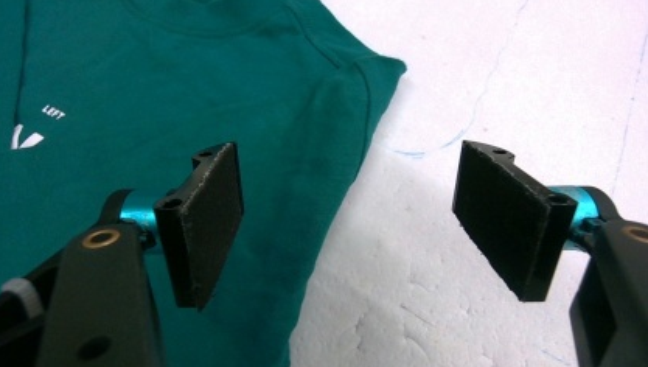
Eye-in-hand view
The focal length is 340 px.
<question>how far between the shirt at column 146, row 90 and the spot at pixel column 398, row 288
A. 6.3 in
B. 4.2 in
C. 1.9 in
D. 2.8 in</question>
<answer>A</answer>
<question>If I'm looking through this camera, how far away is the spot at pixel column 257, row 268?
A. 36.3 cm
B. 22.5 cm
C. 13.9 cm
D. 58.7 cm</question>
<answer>C</answer>
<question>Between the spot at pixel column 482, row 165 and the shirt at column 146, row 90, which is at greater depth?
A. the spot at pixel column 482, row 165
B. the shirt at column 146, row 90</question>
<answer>B</answer>
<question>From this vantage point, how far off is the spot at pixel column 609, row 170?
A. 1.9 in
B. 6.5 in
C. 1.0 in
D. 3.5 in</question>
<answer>B</answer>
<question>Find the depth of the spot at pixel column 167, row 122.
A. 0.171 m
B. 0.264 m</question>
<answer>A</answer>
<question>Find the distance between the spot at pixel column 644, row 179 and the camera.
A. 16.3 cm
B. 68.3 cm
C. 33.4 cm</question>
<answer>A</answer>
